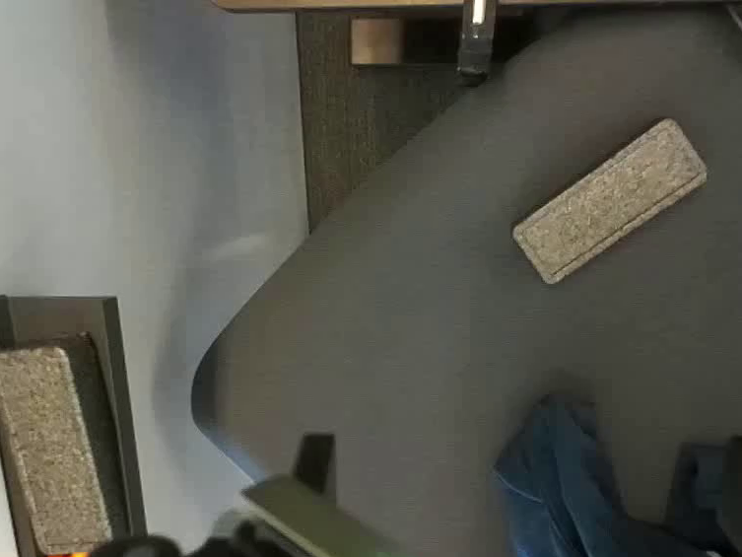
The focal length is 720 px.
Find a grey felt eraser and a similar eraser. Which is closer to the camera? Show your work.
Grey felt eraser: pixel (610, 201), depth ~ 50.7 cm
Similar eraser: pixel (47, 449), depth ~ 44.8 cm
Comparison: 44.8 < 50.7
Answer: similar eraser
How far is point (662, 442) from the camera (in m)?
0.56
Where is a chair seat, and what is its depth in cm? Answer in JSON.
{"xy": [391, 325], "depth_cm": 55.6}
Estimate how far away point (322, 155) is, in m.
1.40
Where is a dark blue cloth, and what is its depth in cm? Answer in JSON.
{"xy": [578, 513], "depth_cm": 54.7}
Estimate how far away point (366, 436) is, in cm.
58.8
